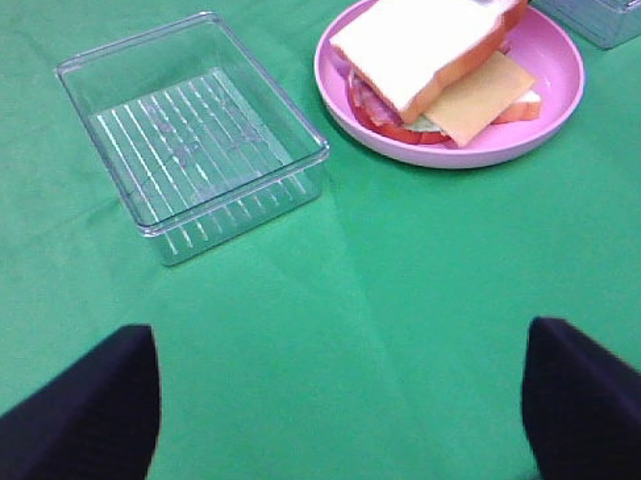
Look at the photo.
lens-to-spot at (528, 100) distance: 19.3 inches
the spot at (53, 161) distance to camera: 19.7 inches
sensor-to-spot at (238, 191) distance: 16.3 inches
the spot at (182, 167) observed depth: 19.2 inches
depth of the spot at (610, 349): 15.4 inches
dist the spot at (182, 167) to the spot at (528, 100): 10.6 inches
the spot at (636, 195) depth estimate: 18.1 inches
